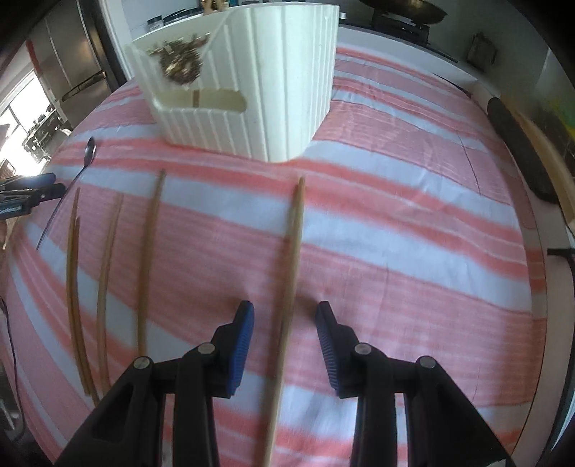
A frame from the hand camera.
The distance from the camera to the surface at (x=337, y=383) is 6.9 cm.
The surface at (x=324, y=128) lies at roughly 18.6 cm from the camera.
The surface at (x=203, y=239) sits 14.3 cm from the camera.
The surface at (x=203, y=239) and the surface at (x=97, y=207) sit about 14.4 cm from each other.
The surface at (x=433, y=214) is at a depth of 14.4 cm.
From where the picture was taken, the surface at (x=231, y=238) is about 14.3 cm away.
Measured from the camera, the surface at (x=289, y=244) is 14.0 cm away.
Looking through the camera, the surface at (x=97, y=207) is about 16.4 cm away.
